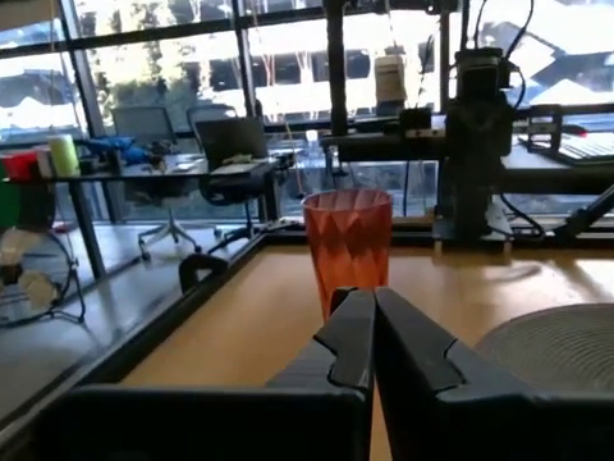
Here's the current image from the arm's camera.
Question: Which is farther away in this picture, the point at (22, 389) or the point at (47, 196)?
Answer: point at (47, 196)

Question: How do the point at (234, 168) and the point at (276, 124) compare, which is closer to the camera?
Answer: point at (234, 168)

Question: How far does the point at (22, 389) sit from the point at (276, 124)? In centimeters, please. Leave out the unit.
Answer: 246

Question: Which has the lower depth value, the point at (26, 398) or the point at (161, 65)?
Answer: point at (26, 398)

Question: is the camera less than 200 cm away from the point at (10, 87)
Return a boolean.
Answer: False

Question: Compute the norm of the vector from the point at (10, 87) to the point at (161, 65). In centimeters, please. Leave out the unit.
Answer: 165

